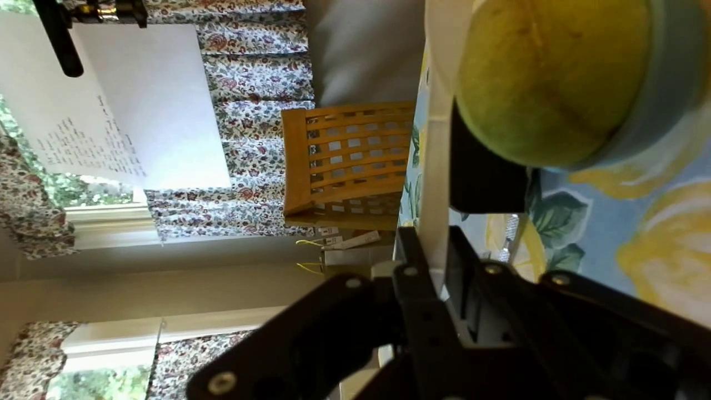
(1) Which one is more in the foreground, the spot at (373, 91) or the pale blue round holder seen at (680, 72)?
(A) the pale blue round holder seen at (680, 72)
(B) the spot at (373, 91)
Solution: (A) the pale blue round holder seen at (680, 72)
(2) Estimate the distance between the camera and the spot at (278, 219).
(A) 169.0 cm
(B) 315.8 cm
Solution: (A) 169.0 cm
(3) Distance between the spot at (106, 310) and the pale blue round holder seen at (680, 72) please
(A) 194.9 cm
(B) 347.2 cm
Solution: (A) 194.9 cm
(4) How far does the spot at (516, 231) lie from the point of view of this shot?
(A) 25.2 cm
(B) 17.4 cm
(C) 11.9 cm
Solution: (A) 25.2 cm
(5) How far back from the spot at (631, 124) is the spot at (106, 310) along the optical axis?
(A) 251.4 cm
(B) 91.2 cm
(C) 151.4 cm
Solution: (C) 151.4 cm
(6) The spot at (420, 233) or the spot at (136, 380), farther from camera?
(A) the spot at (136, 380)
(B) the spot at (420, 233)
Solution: (A) the spot at (136, 380)
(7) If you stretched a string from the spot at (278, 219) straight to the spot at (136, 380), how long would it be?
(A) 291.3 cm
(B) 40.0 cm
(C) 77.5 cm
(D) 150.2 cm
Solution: (C) 77.5 cm
